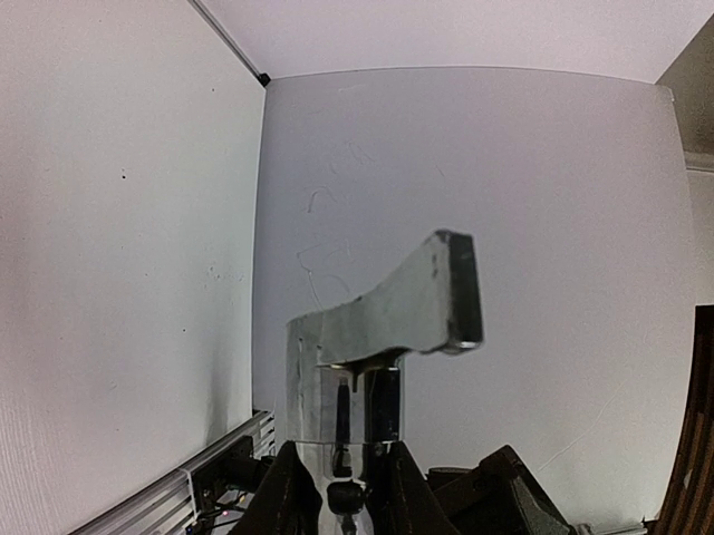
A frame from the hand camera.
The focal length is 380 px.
Please determine how far apart the spot at pixel x=161, y=372 and the spot at pixel x=276, y=175 are.
(1) 48.1 cm (2) 33.2 cm
(1) 48.1 cm
Compute the depth of the spot at pixel x=163, y=328 in camera coordinates.
(1) 78.7 cm (2) 46.6 cm
(2) 46.6 cm
Distance between the spot at pixel x=163, y=328 and the spot at pixel x=623, y=446 please
(1) 54.9 cm (2) 33.7 cm (3) 89.4 cm
(3) 89.4 cm
Less than 31 cm from the camera: is that where the spot at pixel x=623, y=446 is?
(1) No (2) Yes
(1) No
Looking at this photo, what's the depth of the spot at pixel x=529, y=181?
(1) 68.6 cm (2) 36.8 cm
(1) 68.6 cm
